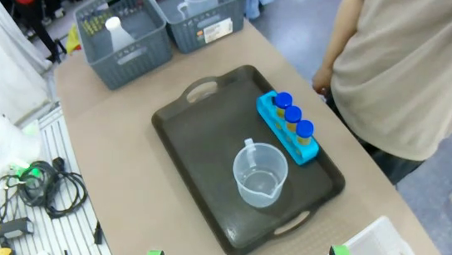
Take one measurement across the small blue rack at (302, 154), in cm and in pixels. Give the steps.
True span ~ 17.5 cm
Edges: (263, 95), (311, 159)
Span in pixels = sqrt((311 - 263)**2 + (159 - 95)**2) = 80 px
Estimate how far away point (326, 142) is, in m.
0.66
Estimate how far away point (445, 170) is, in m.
1.54
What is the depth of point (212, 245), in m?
0.59
